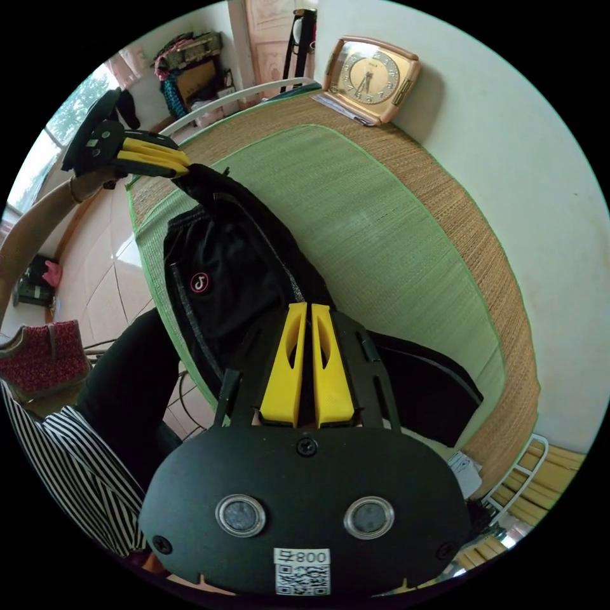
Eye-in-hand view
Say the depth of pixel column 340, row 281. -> I'd estimate 308 mm.
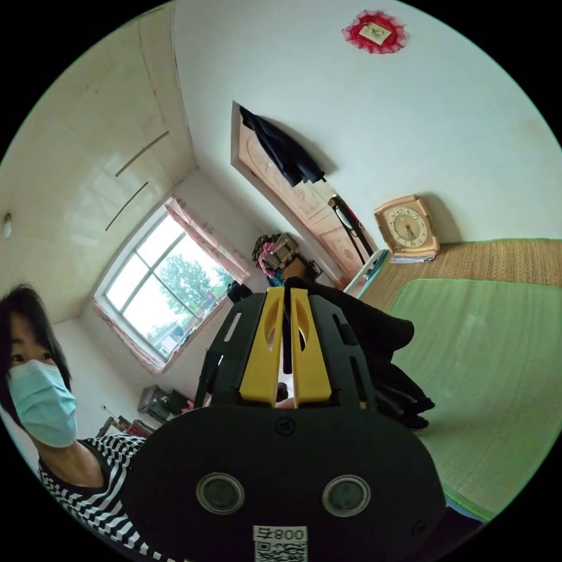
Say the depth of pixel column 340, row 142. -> I'd estimate 879 mm.
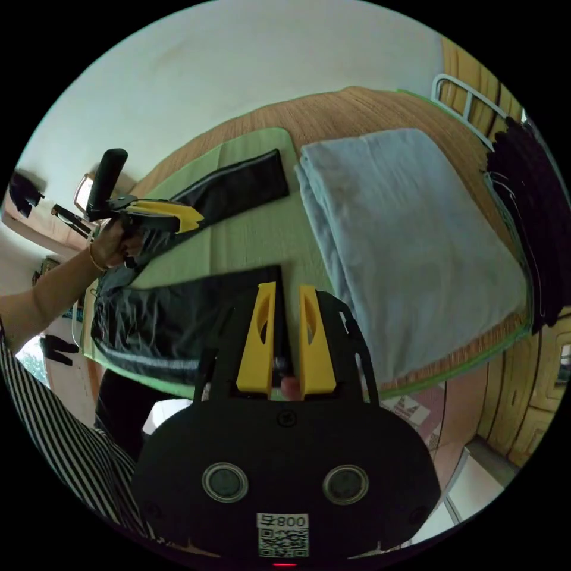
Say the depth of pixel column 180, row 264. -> I'd estimate 326 mm.
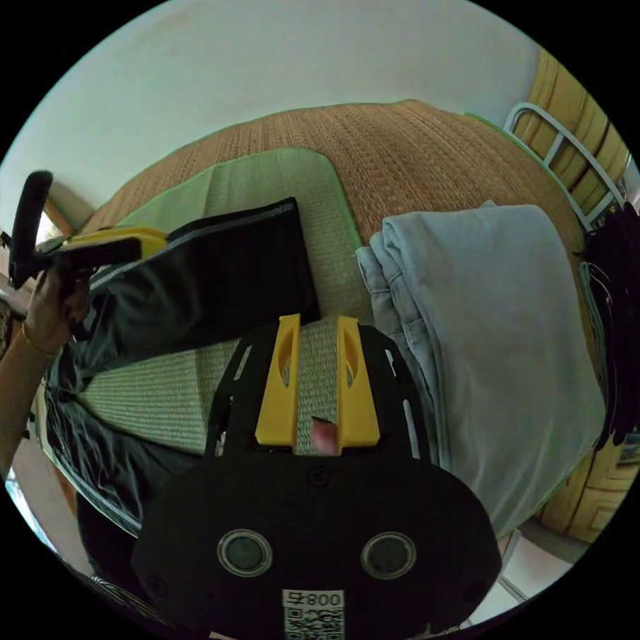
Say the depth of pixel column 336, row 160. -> I'd estimate 270 mm.
